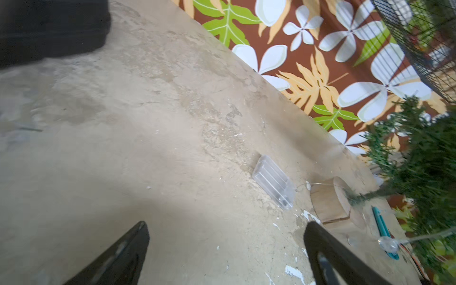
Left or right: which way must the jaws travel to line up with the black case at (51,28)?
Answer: left
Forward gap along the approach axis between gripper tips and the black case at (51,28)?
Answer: approximately 4.4 inches
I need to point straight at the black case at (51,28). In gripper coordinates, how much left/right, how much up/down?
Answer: left by 6.4 inches and up by 4.3 inches
